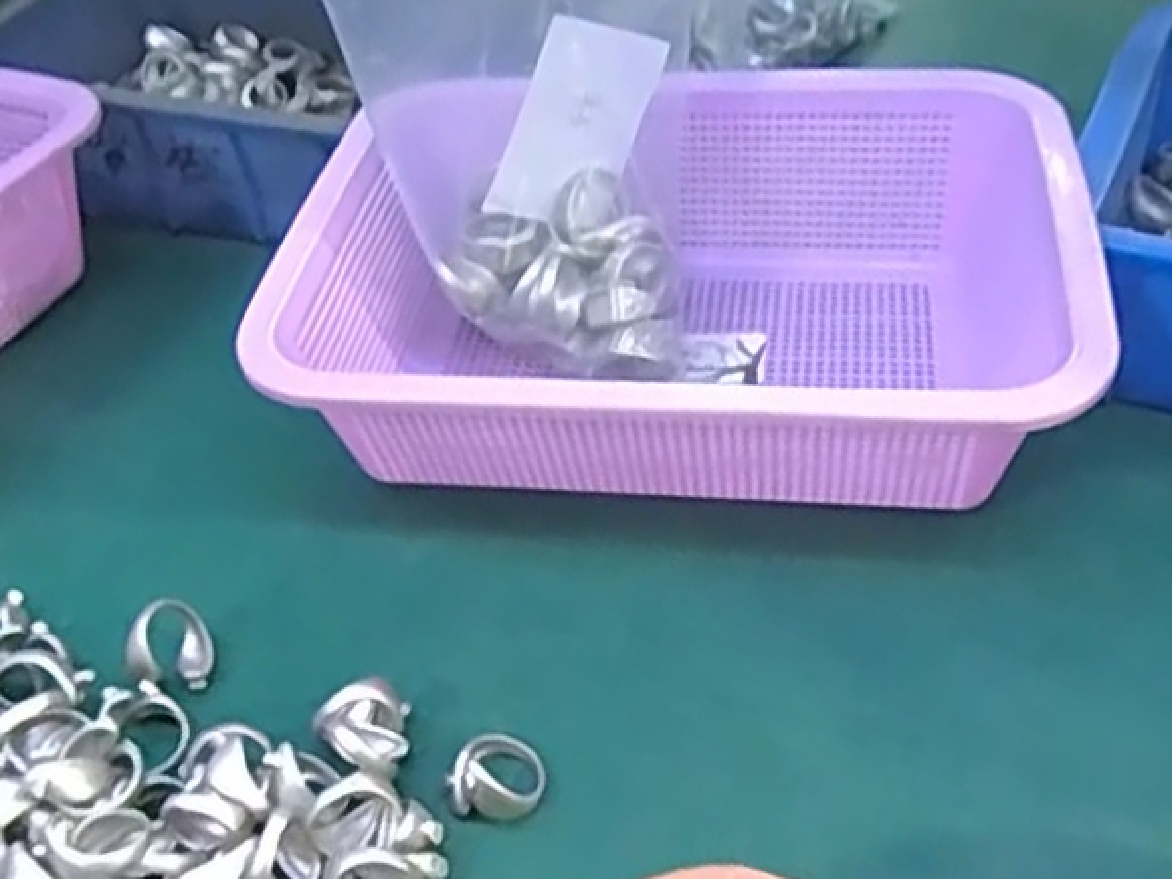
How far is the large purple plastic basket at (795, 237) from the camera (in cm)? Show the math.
Opposite edges: (236, 330), (1120, 335)
True size: about 31.7 cm
Size in pixels = sqrt((1120 - 236)^2 + (335 - 330)^2) = 884 px
Focal length: about 1230 px
Depth = focal length * true size / size in pixels = 1230 * 31.7 / 884 = 44.1 cm
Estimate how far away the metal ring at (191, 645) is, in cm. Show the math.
Opposite edges: (158, 599), (158, 682)
True size: about 2.6 cm
Size in pixels = 682 - 599 = 83 px
Depth = focal length * true size / size in pixels = 1230 * 2.6 / 83 = 38.5 cm
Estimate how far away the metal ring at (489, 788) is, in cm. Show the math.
Opposite edges: (446, 777), (547, 777)
True size: about 2.8 cm
Size in pixels = 547 - 446 = 101 px
Depth = focal length * true size / size in pixels = 1230 * 2.8 / 101 = 34.1 cm
